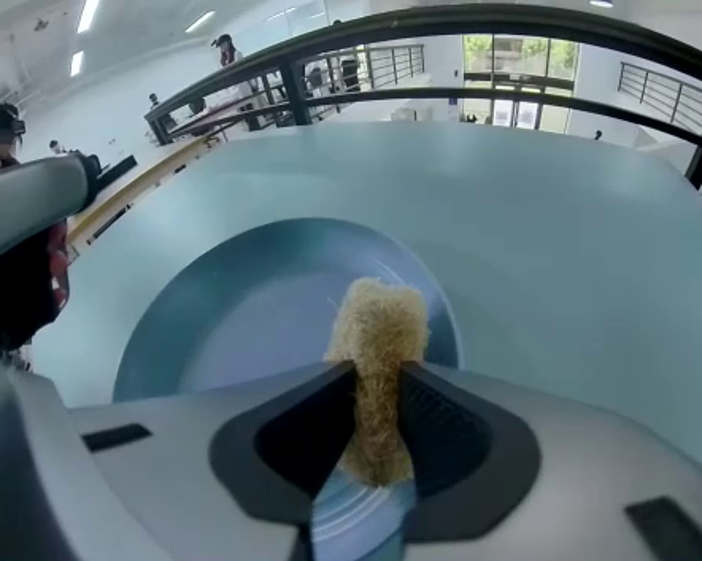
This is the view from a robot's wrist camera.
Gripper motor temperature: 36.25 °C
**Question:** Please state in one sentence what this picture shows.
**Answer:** The picture shows a gripper holding a beige, fibrous, sponge-like object above a blue plate in a bright indoor space.

**Question:** Measure the sponge at pixel [380, 337] to the point at [582, 134], straight line. [inches]
**Answer:** Just about 339.8 inches.

**Question:** which of the plate at pixel [237, 313] and the sponge at pixel [380, 337] does the camera see from farther away
**Answer:** The plate is farther.

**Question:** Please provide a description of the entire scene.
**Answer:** A gripper holds a beige, fibrous, sponge-like object over a round blue plate on a pale blue-green surface. Behind the surface is a black metal railing, and beyond it is a bright indoor space with white walls, ceiling lights and large windows. Several people are visible toward the left side of the background.

**Question:** Quick one: the point at [234, 131] or the point at [270, 188], which is farther out from the camera?
**Answer:** That would be the point at [234, 131].

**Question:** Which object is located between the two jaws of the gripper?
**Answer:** A beige, fibrous, sponge-like object

**Question:** Camera distance of the point at [550, 290] in inches?
**Answer:** About 6.1 inches from the camera.

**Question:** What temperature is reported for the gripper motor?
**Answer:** The reported gripper motor temperature is 36.25 °C.

